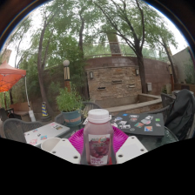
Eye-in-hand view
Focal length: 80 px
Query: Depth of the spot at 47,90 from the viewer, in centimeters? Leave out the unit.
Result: 242.6
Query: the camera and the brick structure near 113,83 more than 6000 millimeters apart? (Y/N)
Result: N
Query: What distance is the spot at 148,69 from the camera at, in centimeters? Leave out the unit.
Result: 271.5
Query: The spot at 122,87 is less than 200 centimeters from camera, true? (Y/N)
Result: N
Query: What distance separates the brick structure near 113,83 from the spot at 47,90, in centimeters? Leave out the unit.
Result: 264.0
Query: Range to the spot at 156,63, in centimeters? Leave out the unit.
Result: 265.8
